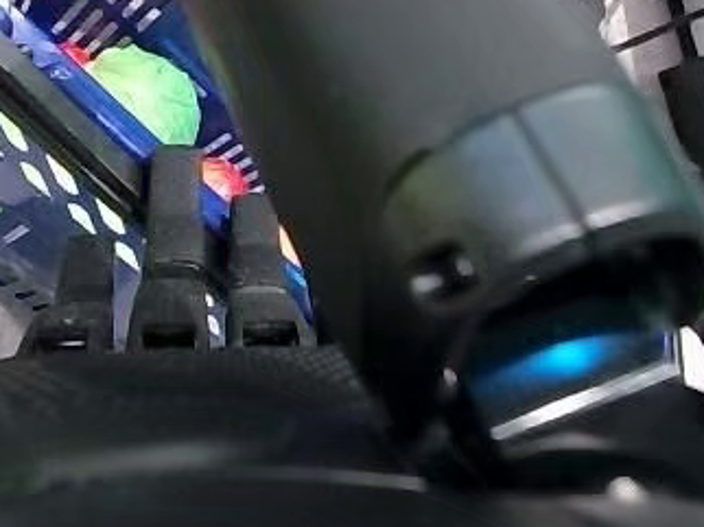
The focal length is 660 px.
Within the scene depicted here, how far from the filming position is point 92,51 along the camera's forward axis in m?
0.48

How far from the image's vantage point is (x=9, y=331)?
482mm

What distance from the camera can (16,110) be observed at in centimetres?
18.6

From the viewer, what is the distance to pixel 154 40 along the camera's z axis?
477mm

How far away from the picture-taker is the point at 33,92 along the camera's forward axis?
179 millimetres

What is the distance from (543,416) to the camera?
60mm

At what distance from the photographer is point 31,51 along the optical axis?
0.18 m
